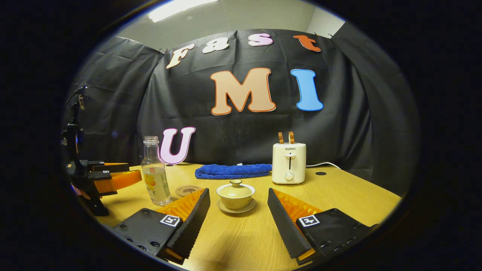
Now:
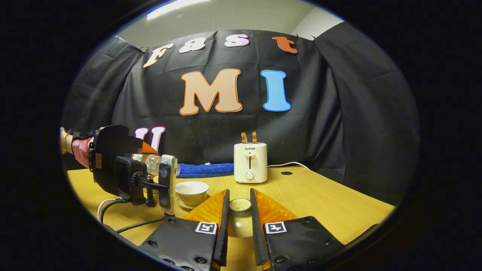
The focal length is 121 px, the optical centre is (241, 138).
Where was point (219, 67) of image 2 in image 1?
[248, 66]
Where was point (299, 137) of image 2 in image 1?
[332, 137]
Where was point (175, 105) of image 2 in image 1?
[206, 106]
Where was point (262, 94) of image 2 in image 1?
[295, 93]
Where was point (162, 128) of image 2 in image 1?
[192, 129]
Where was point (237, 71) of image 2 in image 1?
[267, 70]
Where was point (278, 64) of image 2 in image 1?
[306, 62]
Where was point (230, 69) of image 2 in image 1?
[259, 68]
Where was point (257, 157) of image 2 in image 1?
[297, 157]
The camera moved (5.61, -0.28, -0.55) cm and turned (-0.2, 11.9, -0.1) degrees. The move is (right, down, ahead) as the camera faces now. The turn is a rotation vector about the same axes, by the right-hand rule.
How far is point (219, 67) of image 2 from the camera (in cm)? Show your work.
Match in image 1: (248, 66)
Lens distortion: too large to triangulate
Depth by eye ≈ 70.2 cm
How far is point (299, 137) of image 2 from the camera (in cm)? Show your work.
Match in image 1: (332, 137)
Lens distortion: too large to triangulate
Depth by eye ≈ 63.4 cm
